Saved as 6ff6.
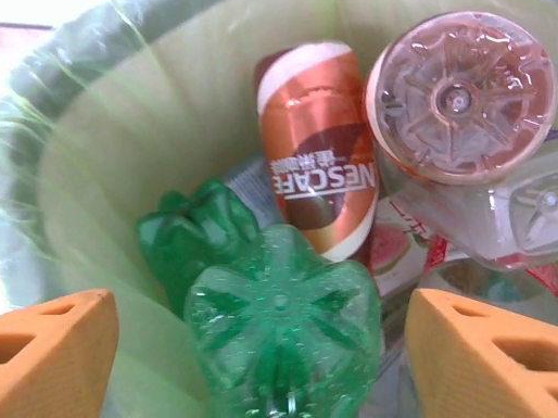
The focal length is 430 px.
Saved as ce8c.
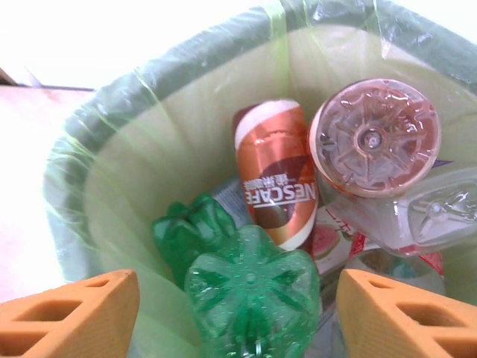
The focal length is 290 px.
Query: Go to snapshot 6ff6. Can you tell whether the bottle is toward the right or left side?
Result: right
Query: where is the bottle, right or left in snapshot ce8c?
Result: right
